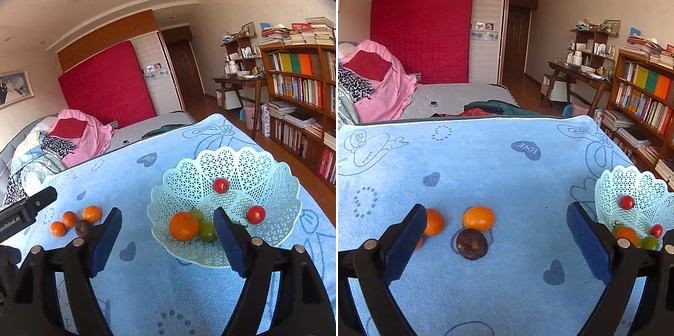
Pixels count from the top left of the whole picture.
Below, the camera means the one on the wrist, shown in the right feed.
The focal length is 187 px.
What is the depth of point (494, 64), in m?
3.13
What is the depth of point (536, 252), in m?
0.22
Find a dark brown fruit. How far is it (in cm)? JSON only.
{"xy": [471, 244], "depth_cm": 20.6}
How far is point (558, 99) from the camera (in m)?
2.78
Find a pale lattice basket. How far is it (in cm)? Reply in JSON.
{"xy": [647, 192], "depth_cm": 27.5}
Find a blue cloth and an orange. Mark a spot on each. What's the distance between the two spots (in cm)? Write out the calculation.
Blue cloth: pixel (499, 165), depth ≈ 36.3 cm
Orange: pixel (478, 218), depth ≈ 23.2 cm
Difference in the image plane ≈ 6.7 cm
Depth difference = 36.3 - 23.2 = 13.1 cm
Straight-line distance = sqrt(difference in the image plane^2 + depth difference^2) = sqrt(6.7^2 + 13.1^2) = 14.7 cm
